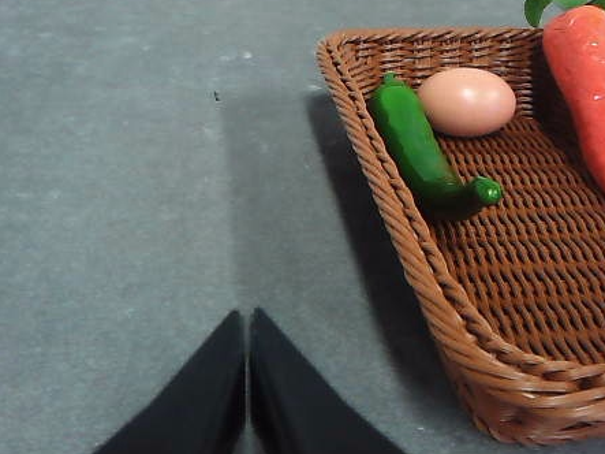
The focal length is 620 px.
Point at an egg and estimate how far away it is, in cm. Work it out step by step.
Pixel: (470, 101)
Edges: (421, 101), (515, 101)
Apparent size = 515 - 421 = 94 px
Real size ~ 5.7 cm
Depth = focal length * real size / apparent size = 620 * 5.7 / 94 = 37.6 cm
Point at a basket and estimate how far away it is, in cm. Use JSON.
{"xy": [545, 293], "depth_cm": 28.6}
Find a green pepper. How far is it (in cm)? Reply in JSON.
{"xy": [443, 196], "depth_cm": 30.1}
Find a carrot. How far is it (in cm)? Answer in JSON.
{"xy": [579, 40], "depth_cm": 37.5}
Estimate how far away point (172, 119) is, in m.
0.445
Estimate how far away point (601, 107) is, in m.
0.357
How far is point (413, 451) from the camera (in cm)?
23.1
